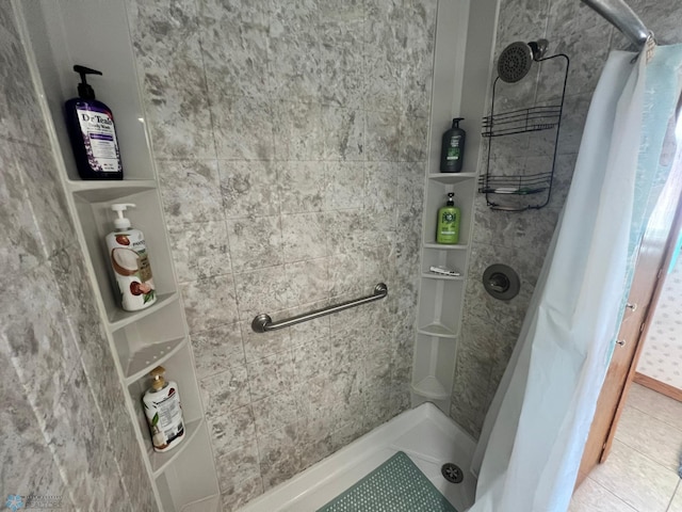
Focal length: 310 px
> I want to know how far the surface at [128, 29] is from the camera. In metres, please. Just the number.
0.698
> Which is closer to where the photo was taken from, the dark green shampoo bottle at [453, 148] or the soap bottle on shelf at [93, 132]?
soap bottle on shelf
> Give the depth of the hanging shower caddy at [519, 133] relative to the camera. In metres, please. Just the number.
0.990
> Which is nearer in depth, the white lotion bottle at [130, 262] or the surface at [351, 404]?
white lotion bottle at [130, 262]
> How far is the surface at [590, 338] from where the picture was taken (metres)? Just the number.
0.754
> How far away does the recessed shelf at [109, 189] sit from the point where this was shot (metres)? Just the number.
0.668
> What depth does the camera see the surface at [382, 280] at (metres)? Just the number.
1.209
